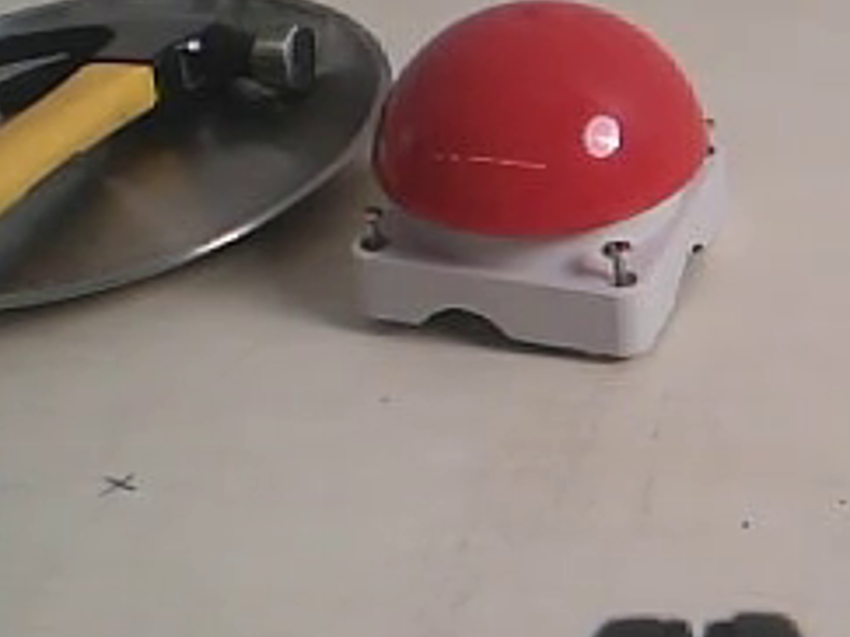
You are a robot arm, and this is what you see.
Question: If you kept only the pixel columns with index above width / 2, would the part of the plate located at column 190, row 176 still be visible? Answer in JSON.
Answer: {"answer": "no"}

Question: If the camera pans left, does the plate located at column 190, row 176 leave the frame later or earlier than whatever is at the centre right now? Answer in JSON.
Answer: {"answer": "later"}

